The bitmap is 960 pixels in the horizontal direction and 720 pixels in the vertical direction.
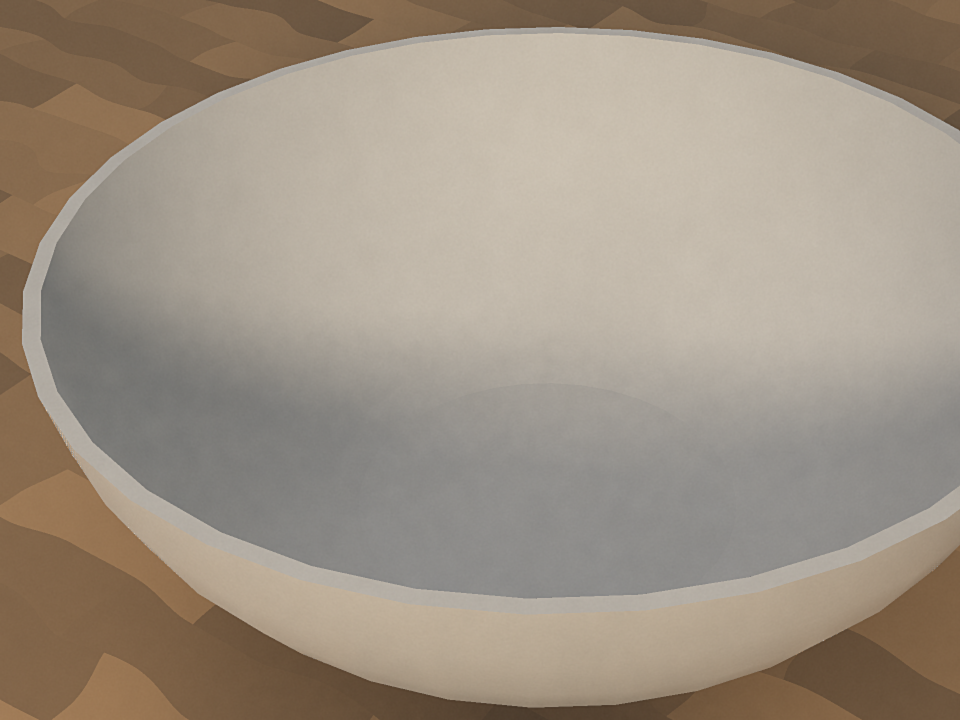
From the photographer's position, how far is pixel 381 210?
367mm

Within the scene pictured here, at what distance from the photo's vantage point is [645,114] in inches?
14.47

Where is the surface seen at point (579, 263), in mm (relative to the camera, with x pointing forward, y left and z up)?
(371, -22, 21)

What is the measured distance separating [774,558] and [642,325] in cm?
7.2

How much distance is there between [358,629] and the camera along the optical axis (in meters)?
0.235

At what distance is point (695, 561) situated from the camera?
31.3 centimetres

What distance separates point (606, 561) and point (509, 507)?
0.023 m

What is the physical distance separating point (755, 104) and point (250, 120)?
10.5cm

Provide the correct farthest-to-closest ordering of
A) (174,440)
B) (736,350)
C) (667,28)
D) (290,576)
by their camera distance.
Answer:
1. (667,28)
2. (736,350)
3. (174,440)
4. (290,576)

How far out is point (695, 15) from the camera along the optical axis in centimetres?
51.1

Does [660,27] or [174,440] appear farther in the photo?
[660,27]

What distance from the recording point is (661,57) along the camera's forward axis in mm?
363

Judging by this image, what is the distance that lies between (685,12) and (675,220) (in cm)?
16.5

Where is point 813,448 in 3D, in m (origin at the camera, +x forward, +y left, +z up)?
(0.330, -0.064, -0.017)

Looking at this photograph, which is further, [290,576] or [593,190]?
[593,190]

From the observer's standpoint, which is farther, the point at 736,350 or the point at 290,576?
the point at 736,350

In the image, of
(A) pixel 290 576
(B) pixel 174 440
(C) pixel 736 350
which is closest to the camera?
(A) pixel 290 576

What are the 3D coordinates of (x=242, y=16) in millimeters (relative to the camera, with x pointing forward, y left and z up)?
(518, 72, 104)

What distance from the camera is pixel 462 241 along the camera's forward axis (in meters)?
0.371

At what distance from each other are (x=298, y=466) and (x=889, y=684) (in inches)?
4.66

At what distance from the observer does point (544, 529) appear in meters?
0.321

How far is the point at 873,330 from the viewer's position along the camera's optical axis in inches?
13.21

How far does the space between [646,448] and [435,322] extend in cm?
5.6
